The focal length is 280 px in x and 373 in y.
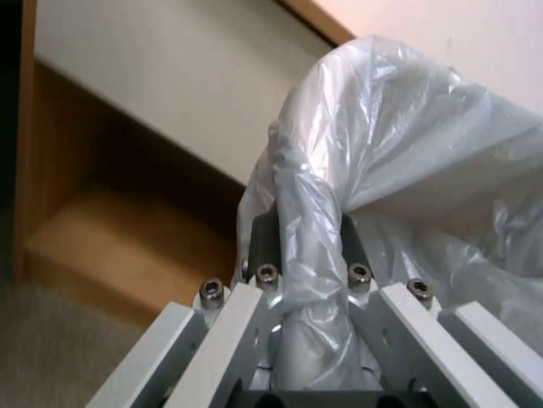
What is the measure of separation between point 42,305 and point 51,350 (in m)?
0.056

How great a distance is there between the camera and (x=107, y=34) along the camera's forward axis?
0.858 feet

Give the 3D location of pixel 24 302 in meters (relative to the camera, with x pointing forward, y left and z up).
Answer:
(0.387, 0.352, -0.106)

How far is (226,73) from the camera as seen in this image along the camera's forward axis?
0.274 meters

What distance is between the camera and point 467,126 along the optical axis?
118 mm

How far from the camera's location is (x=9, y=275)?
0.397 meters

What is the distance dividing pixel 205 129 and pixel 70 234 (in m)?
0.273

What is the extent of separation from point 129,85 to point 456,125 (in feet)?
0.934

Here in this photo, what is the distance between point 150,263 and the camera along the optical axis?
1.468 feet

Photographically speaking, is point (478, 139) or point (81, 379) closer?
point (478, 139)

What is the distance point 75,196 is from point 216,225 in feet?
0.820

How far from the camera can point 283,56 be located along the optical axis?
0.872 feet

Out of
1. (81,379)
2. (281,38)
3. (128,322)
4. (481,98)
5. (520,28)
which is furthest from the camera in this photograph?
(520,28)

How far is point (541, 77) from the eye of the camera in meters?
0.587

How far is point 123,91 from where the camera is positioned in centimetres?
28.2

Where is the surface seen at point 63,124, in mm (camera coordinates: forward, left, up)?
(361, 276, 78)

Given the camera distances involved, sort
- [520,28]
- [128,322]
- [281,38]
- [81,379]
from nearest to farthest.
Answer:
[281,38], [81,379], [128,322], [520,28]

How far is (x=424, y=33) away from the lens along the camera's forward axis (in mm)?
557

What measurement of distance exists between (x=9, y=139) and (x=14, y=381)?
303 mm

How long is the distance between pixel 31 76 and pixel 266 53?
0.245 metres

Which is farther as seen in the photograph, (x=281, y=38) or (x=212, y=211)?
(x=212, y=211)

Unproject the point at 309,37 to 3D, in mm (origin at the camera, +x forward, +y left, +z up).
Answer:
(257, -36, 117)
